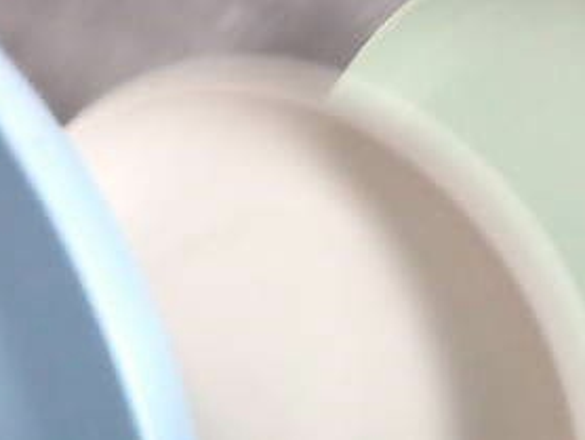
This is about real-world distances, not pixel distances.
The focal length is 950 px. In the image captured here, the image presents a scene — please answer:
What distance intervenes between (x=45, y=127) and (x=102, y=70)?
34.2cm

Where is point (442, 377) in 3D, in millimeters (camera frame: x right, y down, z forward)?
(39, 41, 247)

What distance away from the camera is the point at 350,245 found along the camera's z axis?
25.6cm

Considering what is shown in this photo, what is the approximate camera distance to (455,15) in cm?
36.8

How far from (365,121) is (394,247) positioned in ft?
0.112

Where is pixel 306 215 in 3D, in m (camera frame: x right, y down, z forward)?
(0.004, -0.001, 0.260)

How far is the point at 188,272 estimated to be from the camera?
0.910 feet

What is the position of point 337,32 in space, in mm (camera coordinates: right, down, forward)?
(22, -94, 508)

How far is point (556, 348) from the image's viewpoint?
21.5 centimetres

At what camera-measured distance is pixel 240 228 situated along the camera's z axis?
268 mm

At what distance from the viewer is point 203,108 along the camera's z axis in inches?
9.96

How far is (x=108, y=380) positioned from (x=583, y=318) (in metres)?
0.279

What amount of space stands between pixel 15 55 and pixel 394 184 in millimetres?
257

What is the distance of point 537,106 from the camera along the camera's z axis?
14.70 inches

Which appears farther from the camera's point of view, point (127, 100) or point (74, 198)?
point (127, 100)

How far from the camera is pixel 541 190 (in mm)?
377

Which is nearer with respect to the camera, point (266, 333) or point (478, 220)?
point (478, 220)

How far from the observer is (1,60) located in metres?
0.123

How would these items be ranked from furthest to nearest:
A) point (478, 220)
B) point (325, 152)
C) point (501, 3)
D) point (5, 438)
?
point (501, 3) > point (325, 152) > point (478, 220) > point (5, 438)

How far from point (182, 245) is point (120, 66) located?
0.201m

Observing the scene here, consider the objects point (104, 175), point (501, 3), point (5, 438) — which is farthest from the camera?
point (501, 3)

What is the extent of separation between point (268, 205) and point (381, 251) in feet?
0.113

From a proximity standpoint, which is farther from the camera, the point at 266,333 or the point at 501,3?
the point at 501,3
